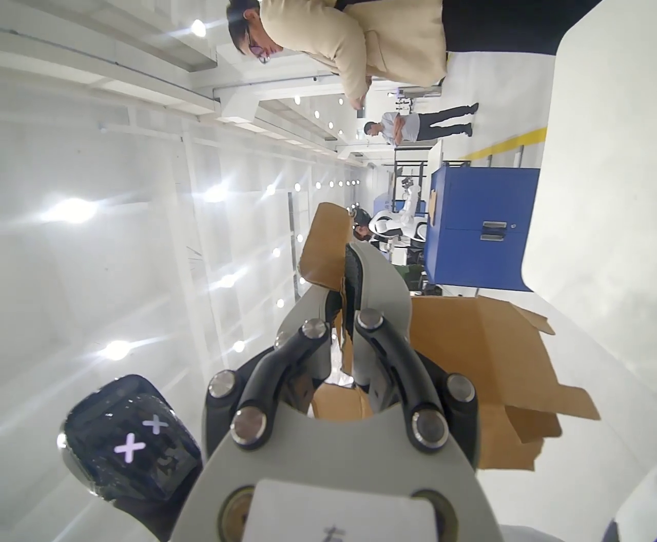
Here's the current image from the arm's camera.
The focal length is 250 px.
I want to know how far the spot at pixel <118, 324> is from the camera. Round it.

approximately 272cm

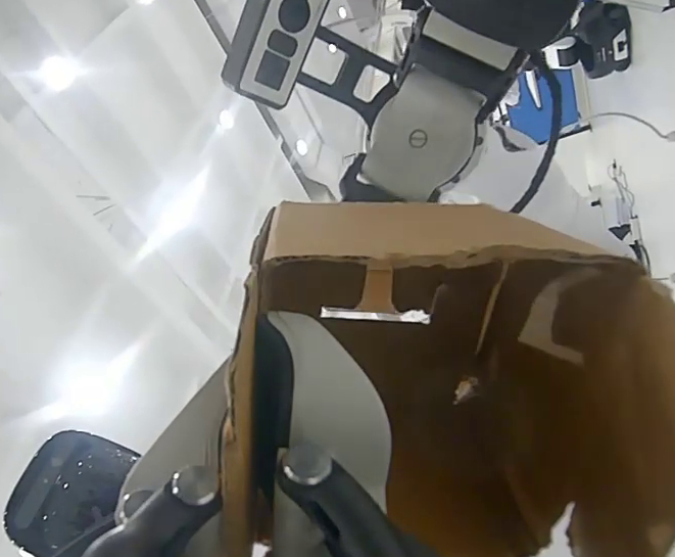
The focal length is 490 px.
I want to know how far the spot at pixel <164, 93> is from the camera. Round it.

approximately 465cm

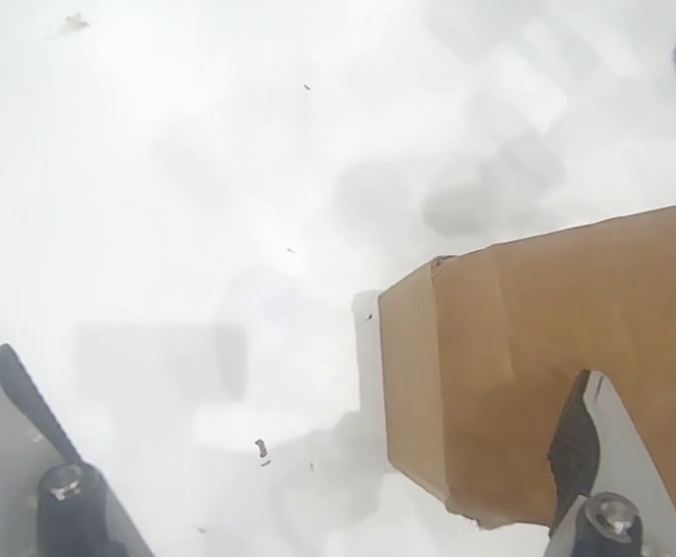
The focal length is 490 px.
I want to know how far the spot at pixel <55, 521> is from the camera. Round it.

approximately 7cm

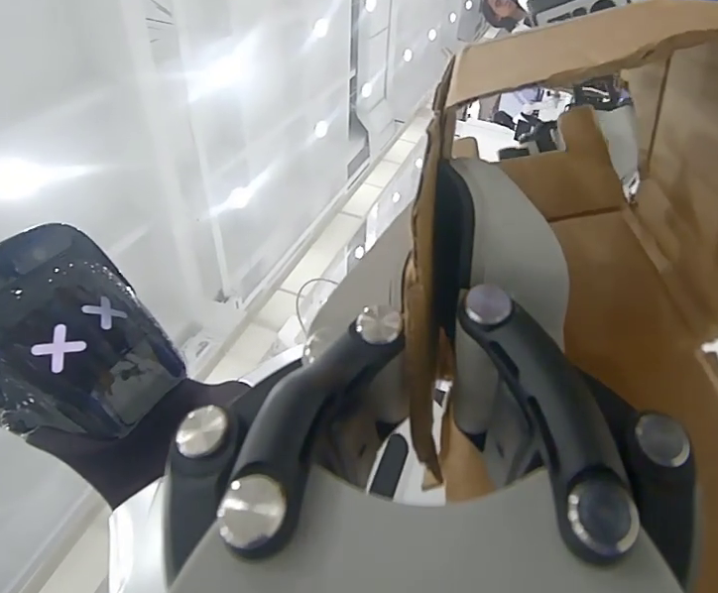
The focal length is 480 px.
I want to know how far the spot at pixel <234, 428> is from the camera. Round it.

approximately 8cm

